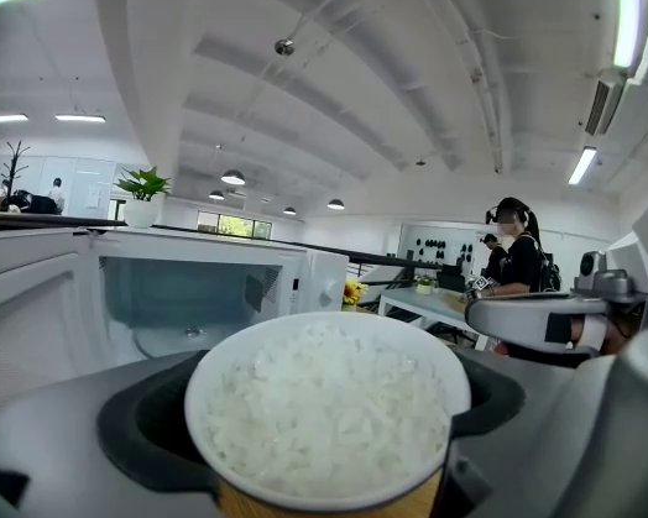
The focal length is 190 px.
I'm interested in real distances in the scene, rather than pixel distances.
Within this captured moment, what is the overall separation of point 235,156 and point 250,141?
29.71 inches

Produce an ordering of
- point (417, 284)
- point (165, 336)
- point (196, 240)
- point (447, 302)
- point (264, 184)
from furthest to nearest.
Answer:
point (264, 184)
point (417, 284)
point (447, 302)
point (165, 336)
point (196, 240)

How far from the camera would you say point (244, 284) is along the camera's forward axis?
0.48 metres

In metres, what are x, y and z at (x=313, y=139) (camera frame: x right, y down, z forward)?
(-0.251, -2.826, 3.968)

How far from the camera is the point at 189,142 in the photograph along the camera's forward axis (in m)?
3.62

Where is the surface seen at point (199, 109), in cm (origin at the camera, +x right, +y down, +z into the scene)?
(-244.6, -295.9, 271.1)

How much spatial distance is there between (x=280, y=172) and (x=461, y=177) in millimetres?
4997

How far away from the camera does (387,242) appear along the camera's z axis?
599.4 centimetres

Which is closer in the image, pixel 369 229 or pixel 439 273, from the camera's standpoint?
pixel 439 273

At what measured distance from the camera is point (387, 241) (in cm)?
598.1

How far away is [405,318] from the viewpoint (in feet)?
6.84

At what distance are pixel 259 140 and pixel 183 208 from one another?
123.86 inches

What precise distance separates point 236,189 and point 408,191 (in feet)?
17.19

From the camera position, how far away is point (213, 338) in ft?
1.11

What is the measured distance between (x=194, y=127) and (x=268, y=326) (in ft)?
16.87

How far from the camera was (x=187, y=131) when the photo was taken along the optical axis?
3.25 meters

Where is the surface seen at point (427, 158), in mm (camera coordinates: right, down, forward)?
(2500, -2453, 3899)

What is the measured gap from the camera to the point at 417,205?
474.5 cm

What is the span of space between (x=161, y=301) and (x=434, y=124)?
4.38 meters

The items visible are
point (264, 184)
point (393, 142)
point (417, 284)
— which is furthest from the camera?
point (264, 184)

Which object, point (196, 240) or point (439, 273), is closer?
point (196, 240)

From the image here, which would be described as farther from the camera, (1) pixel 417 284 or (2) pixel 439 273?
(2) pixel 439 273

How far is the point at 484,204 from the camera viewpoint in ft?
11.55
